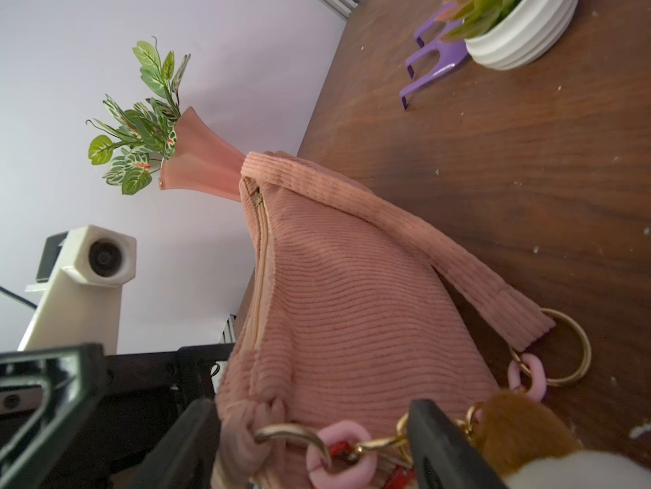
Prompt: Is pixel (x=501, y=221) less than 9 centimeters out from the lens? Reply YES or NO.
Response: NO.

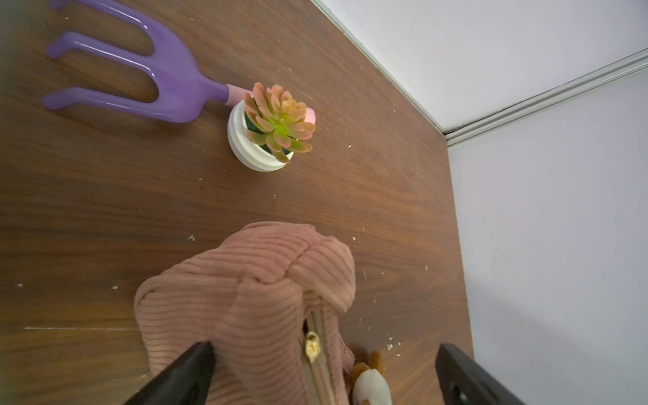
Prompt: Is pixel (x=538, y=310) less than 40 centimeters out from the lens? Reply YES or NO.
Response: NO.

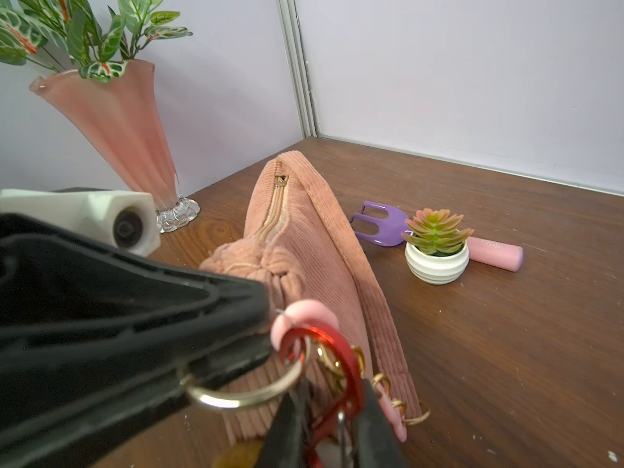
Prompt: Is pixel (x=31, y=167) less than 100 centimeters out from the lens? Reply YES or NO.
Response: YES.

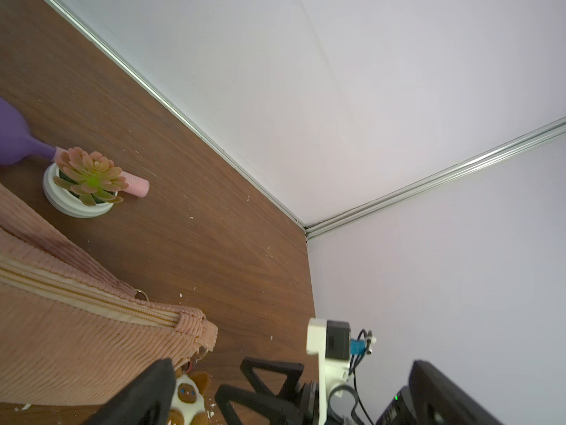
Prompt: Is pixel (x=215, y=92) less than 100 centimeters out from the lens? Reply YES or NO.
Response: YES.

